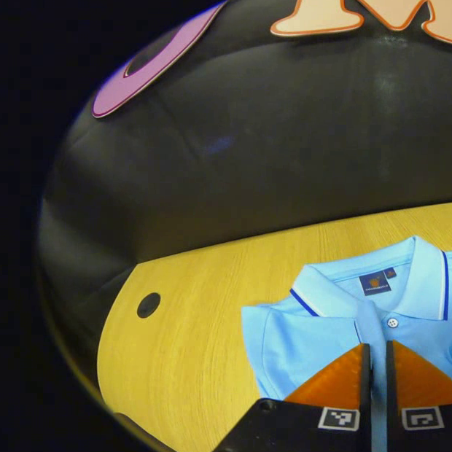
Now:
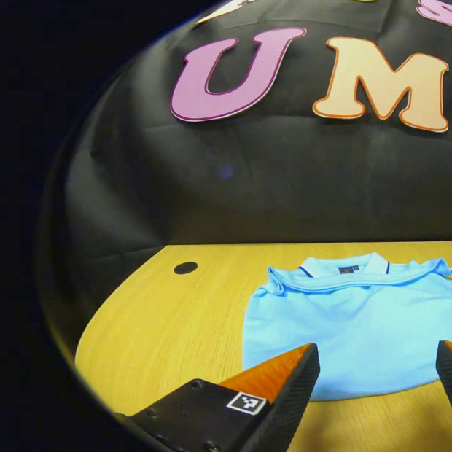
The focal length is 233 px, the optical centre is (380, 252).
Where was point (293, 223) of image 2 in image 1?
[277, 202]
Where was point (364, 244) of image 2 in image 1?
[395, 214]
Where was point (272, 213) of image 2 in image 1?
[240, 194]
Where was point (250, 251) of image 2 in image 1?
[224, 259]
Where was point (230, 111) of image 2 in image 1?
[149, 78]
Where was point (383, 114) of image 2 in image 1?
[395, 25]
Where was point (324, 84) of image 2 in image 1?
[286, 0]
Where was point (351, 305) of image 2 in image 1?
hidden
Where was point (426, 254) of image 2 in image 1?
out of view
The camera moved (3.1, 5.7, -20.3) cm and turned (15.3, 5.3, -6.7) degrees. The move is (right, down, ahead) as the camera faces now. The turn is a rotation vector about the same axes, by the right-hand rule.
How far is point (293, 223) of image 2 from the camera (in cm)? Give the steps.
Match in image 1: (277, 202)
Lens distortion: too large to triangulate
Depth by eye ≈ 50.3 cm
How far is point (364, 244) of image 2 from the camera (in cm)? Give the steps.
Match in image 1: (395, 214)
Lens distortion: too large to triangulate
Depth by eye ≈ 56.0 cm
